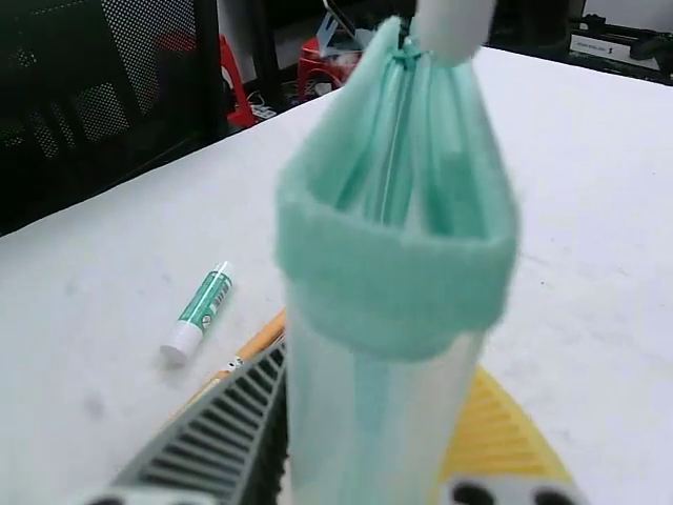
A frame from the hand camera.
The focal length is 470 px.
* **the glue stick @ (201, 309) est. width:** 2.1 centimeters
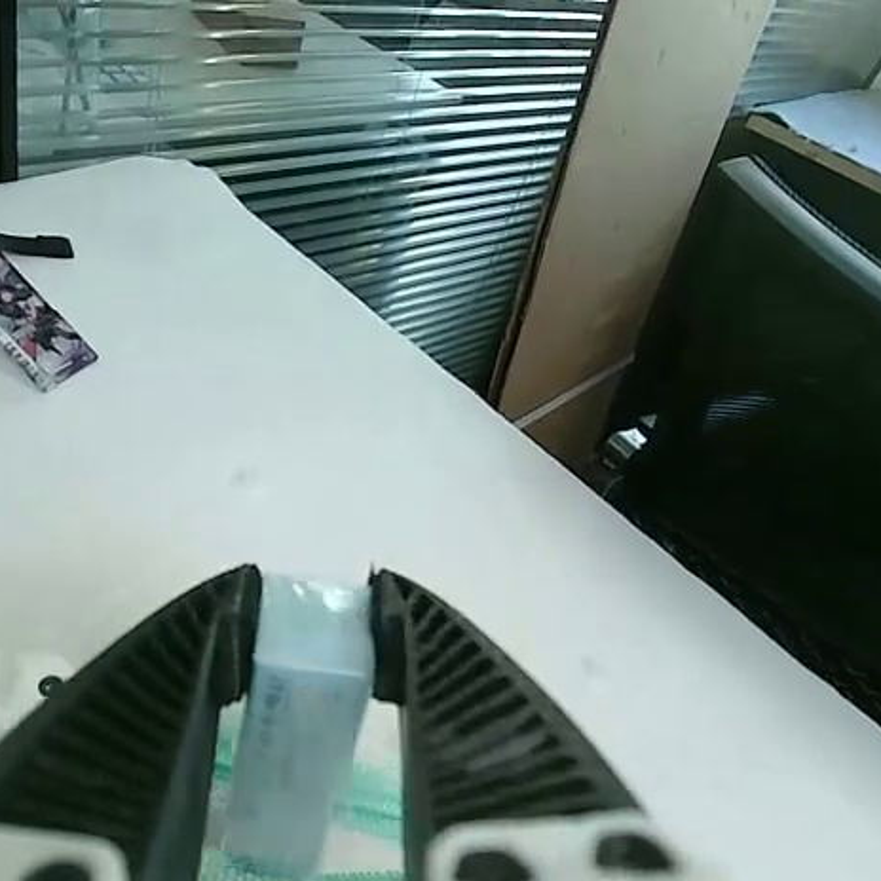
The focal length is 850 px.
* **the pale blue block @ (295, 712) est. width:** 1.8 centimeters
